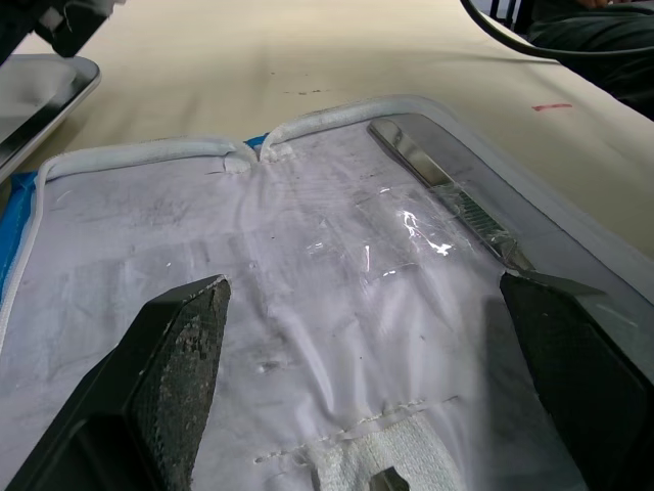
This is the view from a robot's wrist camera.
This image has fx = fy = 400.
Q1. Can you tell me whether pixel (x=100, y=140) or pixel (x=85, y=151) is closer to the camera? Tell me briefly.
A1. Of pixel (x=100, y=140) and pixel (x=85, y=151), nearest the camera position is pixel (x=85, y=151).

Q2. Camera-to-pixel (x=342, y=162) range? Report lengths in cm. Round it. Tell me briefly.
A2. The depth of pixel (x=342, y=162) is 16cm.

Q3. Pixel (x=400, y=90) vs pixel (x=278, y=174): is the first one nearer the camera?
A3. no

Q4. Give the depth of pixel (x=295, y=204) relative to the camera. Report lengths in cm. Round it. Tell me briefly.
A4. The distance between the lens and pixel (x=295, y=204) is 14cm.

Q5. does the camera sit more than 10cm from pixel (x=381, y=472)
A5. no

